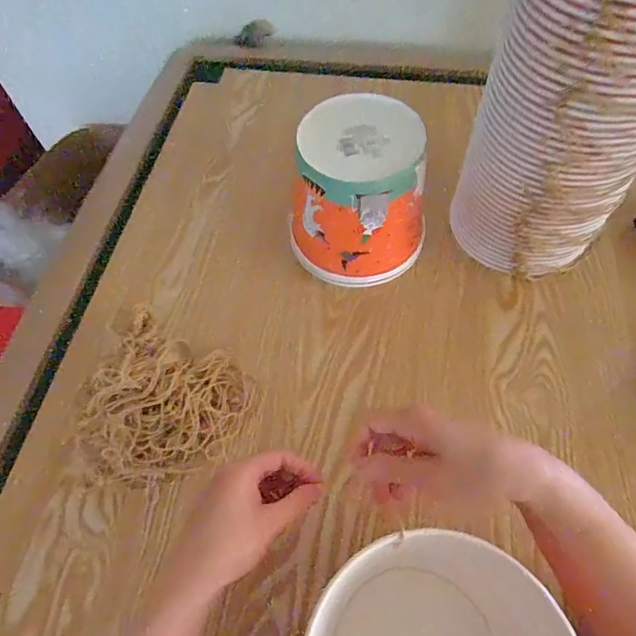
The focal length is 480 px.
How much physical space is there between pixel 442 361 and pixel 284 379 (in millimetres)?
169

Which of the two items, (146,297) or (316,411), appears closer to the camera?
(316,411)

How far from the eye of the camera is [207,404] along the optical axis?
0.47 metres

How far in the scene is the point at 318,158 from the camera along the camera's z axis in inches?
18.32

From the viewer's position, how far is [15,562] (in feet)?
1.41

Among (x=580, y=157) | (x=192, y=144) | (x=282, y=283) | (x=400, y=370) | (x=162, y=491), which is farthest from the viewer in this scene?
(x=192, y=144)

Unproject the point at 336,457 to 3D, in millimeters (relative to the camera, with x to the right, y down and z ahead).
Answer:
(17, 135, 460)

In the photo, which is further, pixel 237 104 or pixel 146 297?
pixel 237 104

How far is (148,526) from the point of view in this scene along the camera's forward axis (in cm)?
43.5

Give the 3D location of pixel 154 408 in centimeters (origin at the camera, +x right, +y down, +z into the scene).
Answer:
(-15.4, 8.6, 45.0)

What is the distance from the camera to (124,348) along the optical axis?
18.66 inches

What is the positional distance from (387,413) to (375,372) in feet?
0.15

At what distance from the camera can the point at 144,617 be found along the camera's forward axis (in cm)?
40.5

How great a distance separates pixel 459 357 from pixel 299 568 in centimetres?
25.9

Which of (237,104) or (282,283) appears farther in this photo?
(237,104)

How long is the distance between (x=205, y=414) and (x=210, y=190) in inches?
12.36

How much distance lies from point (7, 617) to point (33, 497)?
0.320 ft

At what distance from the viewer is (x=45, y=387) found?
0.50m

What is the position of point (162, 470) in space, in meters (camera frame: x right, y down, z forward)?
(-0.145, 0.142, 0.445)

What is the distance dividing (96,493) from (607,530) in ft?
1.42

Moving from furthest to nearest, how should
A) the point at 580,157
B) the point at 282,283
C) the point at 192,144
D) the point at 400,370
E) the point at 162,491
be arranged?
the point at 192,144 > the point at 282,283 > the point at 400,370 > the point at 162,491 > the point at 580,157

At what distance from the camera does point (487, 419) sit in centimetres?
47.7

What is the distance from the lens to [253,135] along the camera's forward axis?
2.241 ft
